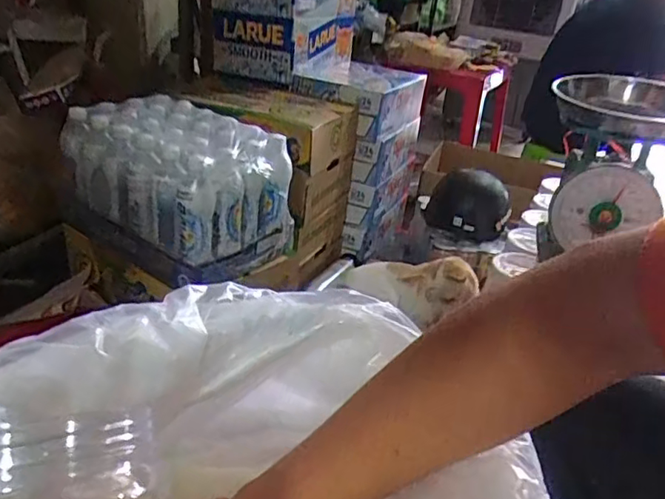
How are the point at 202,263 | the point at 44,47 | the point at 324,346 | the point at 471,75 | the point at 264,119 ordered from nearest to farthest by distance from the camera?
the point at 324,346, the point at 202,263, the point at 264,119, the point at 44,47, the point at 471,75

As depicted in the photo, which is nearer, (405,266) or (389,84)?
(405,266)

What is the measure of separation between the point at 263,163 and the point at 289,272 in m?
0.243

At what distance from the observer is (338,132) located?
4.041 feet

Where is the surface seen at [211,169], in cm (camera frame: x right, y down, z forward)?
(-19.5, -12.9, 92.0)

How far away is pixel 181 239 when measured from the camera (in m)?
0.932

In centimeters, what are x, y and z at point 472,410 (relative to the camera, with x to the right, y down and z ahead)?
(7.2, 8.3, 29.3)

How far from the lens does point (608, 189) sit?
775mm

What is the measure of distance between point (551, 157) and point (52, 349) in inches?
94.88

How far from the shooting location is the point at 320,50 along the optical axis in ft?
4.845

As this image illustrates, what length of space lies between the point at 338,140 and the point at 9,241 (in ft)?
2.401

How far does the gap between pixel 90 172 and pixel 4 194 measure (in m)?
0.273

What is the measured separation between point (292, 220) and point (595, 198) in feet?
1.802

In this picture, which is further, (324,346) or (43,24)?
(43,24)

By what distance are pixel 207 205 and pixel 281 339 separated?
1.908ft

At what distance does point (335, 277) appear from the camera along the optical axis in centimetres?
135.6

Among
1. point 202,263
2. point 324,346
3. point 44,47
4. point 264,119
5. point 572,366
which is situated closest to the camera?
point 572,366

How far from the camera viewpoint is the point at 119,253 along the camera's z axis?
106.0cm

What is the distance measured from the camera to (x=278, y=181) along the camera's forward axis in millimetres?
1042

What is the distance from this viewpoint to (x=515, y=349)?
11.06 inches

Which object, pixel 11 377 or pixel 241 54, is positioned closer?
pixel 11 377

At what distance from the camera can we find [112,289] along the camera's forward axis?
109.8cm

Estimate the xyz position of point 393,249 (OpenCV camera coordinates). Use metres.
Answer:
(0.178, -0.001, 1.663)
